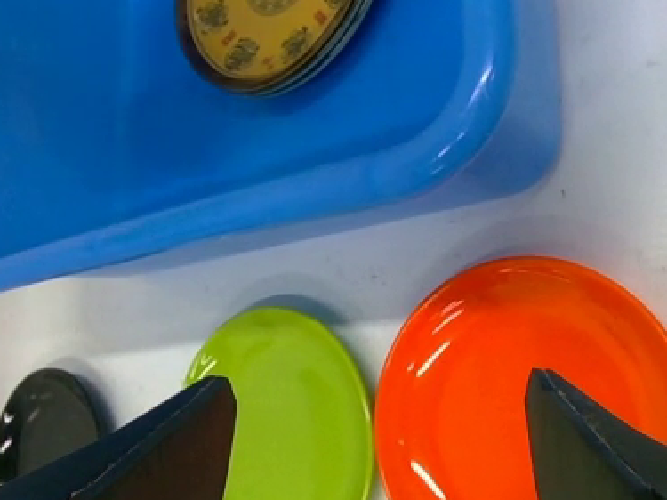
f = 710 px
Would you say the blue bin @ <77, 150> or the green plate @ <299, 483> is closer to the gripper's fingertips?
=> The green plate.
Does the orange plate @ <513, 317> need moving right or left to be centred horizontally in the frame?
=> Left.
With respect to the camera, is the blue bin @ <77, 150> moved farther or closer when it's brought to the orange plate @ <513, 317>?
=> Closer.
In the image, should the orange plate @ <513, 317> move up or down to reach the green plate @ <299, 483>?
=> Down.
